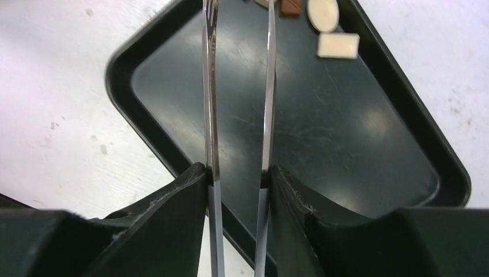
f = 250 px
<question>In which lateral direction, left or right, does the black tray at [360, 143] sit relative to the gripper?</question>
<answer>right</answer>
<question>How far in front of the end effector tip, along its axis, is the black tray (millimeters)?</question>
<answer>88</answer>
